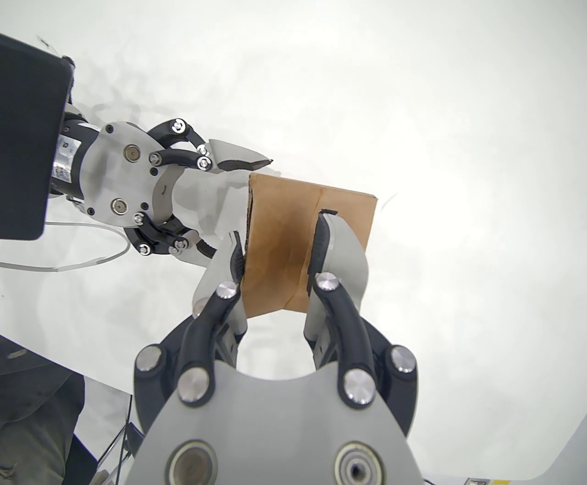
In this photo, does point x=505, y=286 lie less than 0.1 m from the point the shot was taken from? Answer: no
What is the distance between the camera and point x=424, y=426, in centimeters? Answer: It's about 24.2 cm away.
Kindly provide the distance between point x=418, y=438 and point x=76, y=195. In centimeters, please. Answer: I get 42.6 cm.
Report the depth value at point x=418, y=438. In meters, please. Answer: Approximately 0.245 m.
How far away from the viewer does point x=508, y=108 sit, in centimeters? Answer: 18.9 cm.
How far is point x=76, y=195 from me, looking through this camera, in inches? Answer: Close to 5.9 in.
